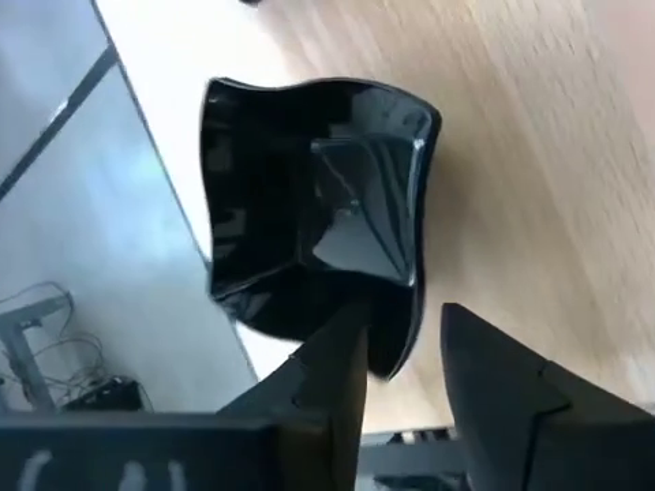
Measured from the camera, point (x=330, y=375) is 6.8 cm away.
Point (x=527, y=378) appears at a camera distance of 6.6 cm.
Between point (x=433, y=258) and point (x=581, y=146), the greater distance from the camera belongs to point (x=433, y=258).
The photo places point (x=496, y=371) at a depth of 7.0 cm.
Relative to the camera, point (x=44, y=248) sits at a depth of 259.0 cm.
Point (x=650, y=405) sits 12.5 cm from the camera.
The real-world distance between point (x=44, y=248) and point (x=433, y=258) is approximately 291.1 cm.
